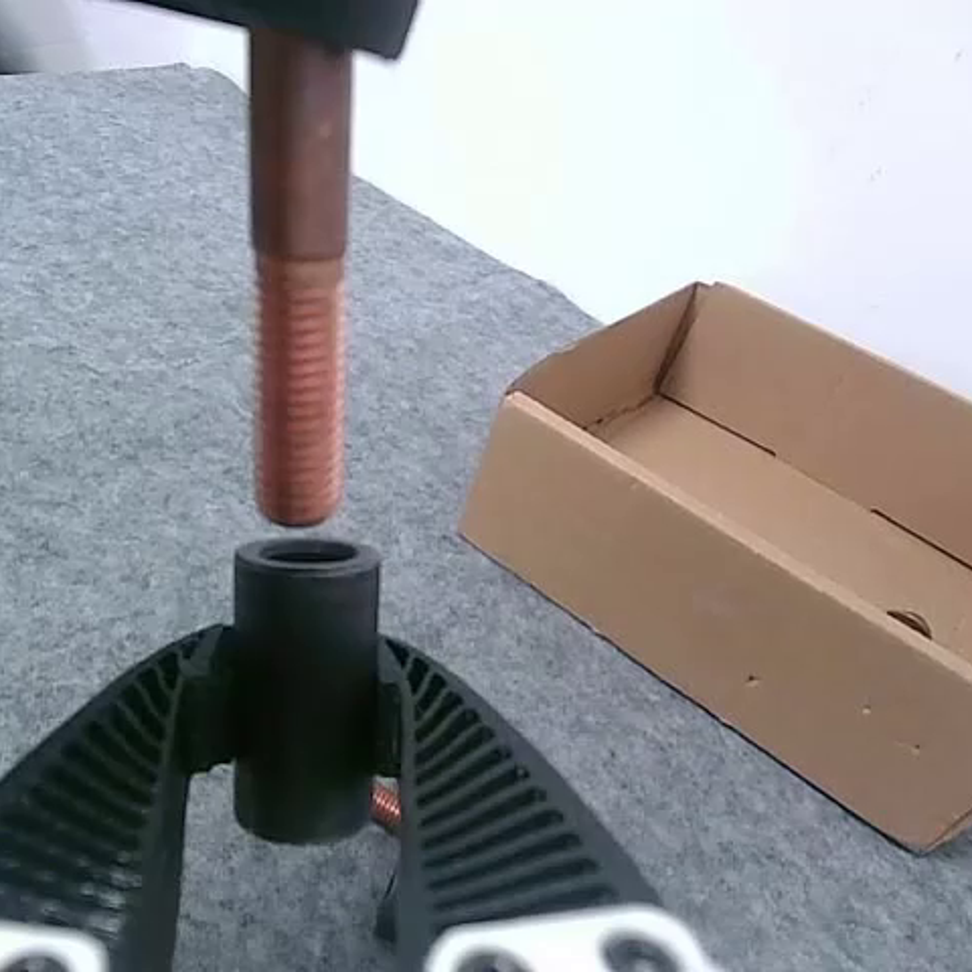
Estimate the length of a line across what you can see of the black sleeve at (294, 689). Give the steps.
Physical span ~ 1.8 cm
Endpoints: (242, 689), (378, 691)
Span in pixels = sqrt((378 - 242)**2 + (691 - 689)**2) = 136 px
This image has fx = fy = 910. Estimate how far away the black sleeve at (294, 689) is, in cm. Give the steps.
Depth = focal length * physical span / span in pixels = 910 * 1.8 / 136 = 12.0 cm
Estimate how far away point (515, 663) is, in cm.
31.6
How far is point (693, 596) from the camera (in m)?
0.30
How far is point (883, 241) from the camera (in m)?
0.43
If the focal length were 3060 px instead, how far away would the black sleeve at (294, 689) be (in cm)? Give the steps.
Depth = focal length * physical span / span in pixels = 3060 * 1.8 / 136 = 40.5 cm
